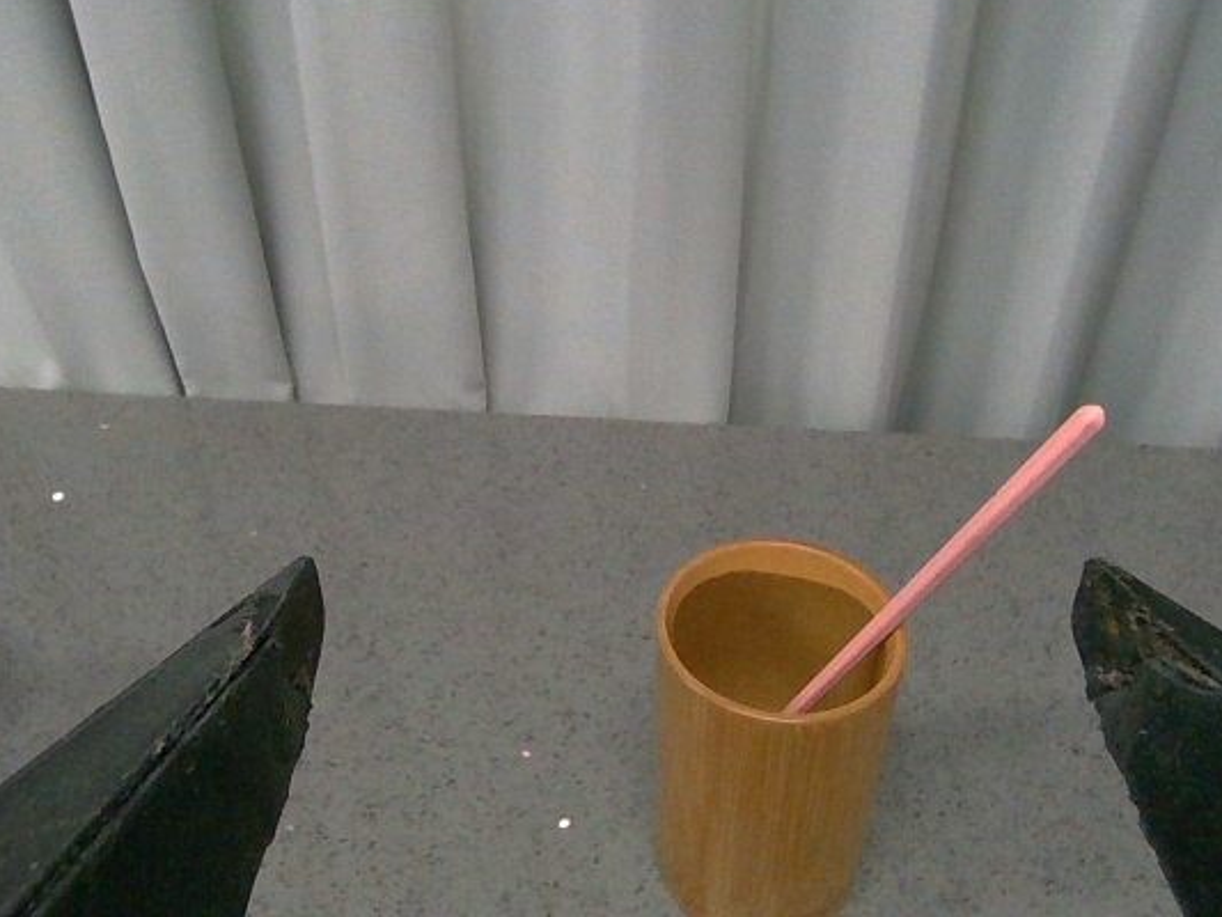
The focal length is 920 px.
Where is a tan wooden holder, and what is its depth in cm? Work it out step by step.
Location: (778, 727)
Edges: (659, 727), (888, 727)
Size in the image = 888 - 659 = 229 px
True size ~ 7.5 cm
Distance from the camera = focal length * true size / size in the image = 920 * 7.5 / 229 = 30.1 cm
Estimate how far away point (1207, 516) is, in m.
0.56
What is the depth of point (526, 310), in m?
0.63
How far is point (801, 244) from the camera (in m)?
0.61
